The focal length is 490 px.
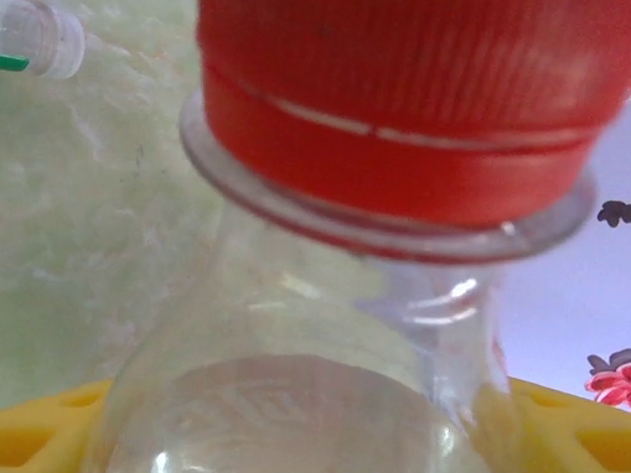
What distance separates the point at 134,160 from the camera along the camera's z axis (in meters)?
0.345

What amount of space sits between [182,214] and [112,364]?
0.122 meters

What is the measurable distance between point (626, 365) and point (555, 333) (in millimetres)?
84

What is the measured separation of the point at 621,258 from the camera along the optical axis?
586 mm

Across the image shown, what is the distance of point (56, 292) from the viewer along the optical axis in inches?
11.05

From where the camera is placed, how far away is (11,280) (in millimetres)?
262

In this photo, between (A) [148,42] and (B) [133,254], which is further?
(A) [148,42]

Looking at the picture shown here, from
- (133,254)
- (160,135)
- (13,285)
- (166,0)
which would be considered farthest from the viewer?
(166,0)

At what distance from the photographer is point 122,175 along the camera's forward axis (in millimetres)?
334

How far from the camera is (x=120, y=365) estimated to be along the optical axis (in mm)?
306

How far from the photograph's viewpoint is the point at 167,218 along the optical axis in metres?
0.360

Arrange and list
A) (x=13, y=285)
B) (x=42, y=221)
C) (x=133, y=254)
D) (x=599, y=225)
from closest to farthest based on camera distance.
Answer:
(x=13, y=285) → (x=42, y=221) → (x=133, y=254) → (x=599, y=225)

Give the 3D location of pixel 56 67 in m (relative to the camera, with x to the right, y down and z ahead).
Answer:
(-0.149, -0.098, 0.272)

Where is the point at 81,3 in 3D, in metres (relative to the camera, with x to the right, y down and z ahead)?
(-0.166, -0.166, 0.333)

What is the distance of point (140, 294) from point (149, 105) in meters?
0.145

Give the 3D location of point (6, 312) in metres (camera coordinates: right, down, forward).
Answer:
(-0.166, 0.041, 0.257)

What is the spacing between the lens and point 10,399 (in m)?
0.250

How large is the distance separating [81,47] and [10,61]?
40 mm

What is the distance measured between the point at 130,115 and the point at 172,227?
8.7cm

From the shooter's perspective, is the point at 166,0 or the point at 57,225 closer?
the point at 57,225

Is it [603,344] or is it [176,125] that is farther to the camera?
[603,344]

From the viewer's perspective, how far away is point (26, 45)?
0.252m

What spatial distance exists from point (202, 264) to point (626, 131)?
0.498m
